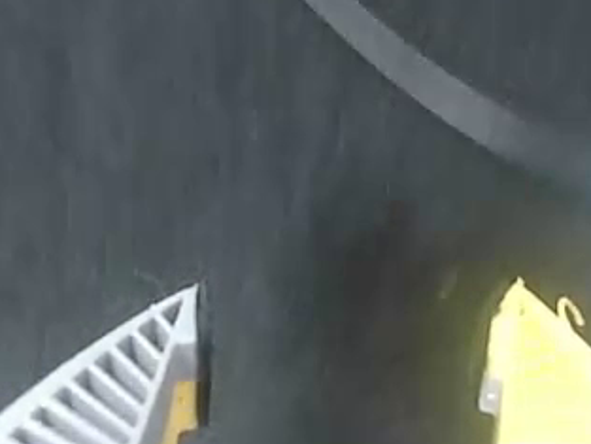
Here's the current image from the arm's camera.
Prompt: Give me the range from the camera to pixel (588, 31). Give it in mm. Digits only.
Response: 154

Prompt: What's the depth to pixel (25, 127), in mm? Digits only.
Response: 159

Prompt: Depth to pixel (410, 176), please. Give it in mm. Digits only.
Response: 156

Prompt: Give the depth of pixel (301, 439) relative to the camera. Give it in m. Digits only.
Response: 0.156

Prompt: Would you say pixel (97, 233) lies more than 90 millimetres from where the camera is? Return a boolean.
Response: True

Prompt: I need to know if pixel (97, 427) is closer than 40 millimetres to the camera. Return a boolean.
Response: False

